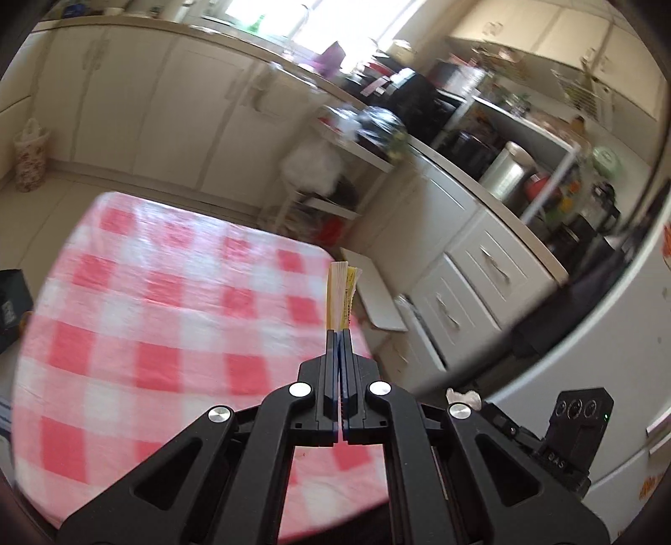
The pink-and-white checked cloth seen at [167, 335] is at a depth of 0.254m.
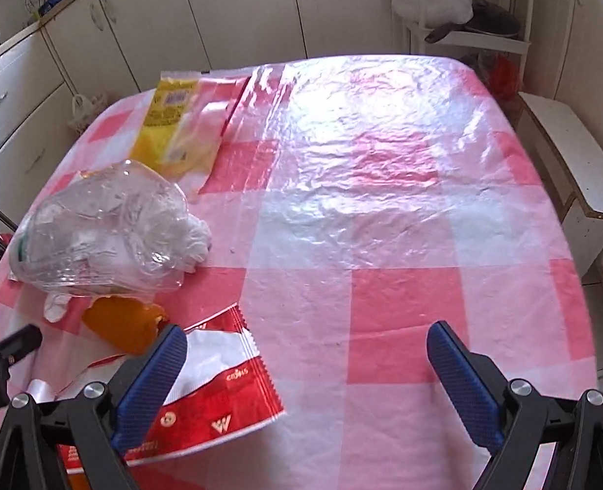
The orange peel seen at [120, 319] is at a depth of 0.129m.
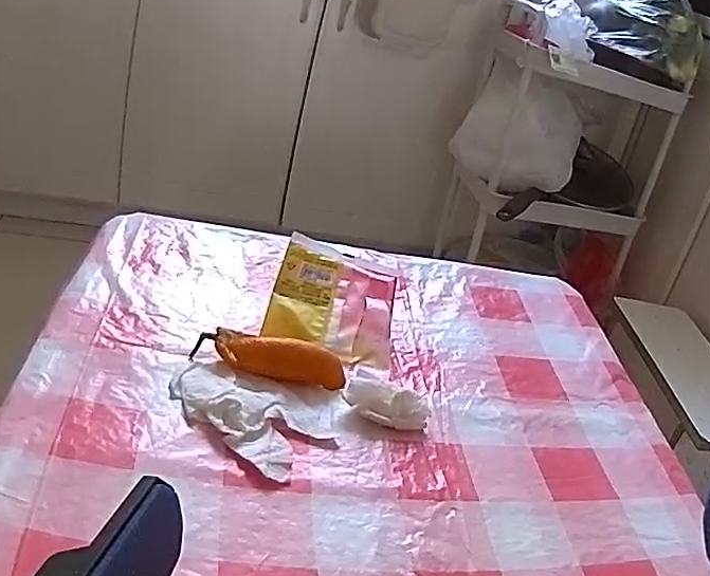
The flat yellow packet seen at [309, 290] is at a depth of 0.549m.
